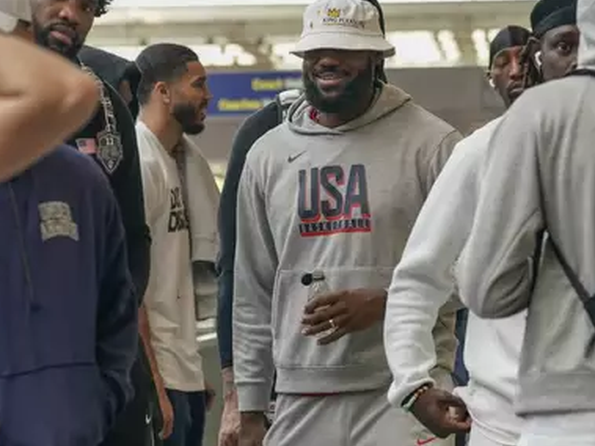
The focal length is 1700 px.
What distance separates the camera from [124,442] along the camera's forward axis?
13.6 feet

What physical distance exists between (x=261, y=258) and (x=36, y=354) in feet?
7.30

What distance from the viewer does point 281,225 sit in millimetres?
4948

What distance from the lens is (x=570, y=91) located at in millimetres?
3047

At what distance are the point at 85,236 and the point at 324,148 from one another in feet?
6.39

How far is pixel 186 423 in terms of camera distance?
592 centimetres

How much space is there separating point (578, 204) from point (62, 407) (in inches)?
38.1

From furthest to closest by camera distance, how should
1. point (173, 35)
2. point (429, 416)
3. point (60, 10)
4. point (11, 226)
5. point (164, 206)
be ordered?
1. point (173, 35)
2. point (164, 206)
3. point (60, 10)
4. point (429, 416)
5. point (11, 226)

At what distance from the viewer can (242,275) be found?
5.11m

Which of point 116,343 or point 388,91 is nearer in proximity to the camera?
point 116,343

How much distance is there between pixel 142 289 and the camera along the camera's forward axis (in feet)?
14.5

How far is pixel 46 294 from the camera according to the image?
2.94 metres

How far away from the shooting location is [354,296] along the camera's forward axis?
15.4 ft

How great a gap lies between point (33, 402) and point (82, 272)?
0.30 m

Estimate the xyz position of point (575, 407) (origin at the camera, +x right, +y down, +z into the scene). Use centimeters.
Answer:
(49, 32, 298)

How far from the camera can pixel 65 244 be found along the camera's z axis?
3009 mm

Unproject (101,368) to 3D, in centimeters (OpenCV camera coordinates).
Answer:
(-36, 27, 313)

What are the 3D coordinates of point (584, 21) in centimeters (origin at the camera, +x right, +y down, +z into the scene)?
(55, -38, 324)

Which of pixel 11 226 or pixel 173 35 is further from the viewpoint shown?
pixel 173 35

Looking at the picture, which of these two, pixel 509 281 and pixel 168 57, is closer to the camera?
pixel 509 281

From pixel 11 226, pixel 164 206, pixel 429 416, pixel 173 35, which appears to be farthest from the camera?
pixel 173 35

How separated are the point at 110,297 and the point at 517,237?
77cm

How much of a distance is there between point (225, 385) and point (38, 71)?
10.6 feet
